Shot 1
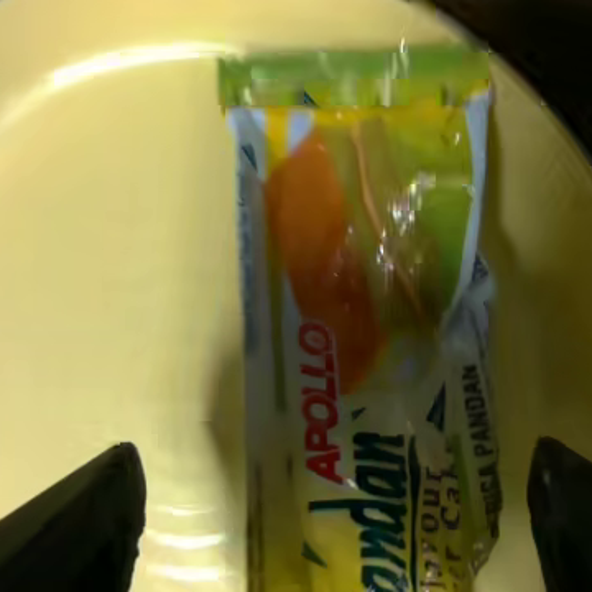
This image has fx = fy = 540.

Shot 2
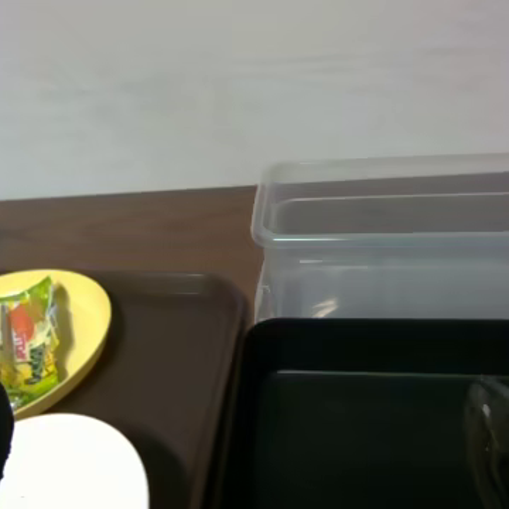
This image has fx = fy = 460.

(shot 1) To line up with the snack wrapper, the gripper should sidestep right.
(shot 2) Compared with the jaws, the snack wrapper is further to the left in the image.
